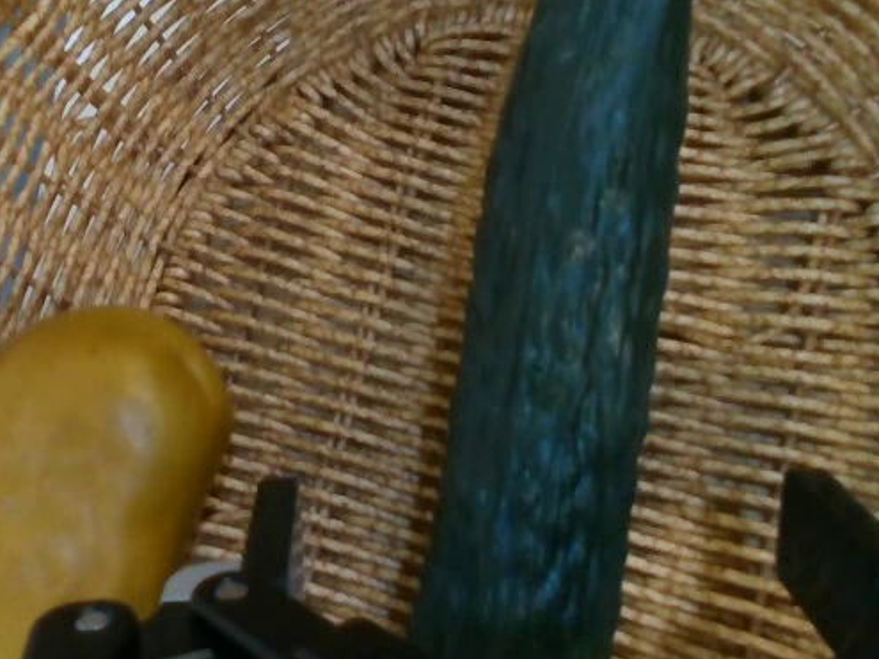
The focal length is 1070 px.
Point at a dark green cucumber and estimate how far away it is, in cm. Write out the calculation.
Location: (574, 304)
Edges: (474, 267), (661, 298)
Size in the image = sqrt((661 - 474)^2 + (298 - 267)^2) = 190 px
Physical size: about 3.4 cm
Distance = focal length * physical size / size in the image = 1070 * 3.4 / 190 = 19.1 cm
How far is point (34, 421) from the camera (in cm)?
20.2
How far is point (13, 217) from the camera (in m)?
0.246
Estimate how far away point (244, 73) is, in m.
0.266
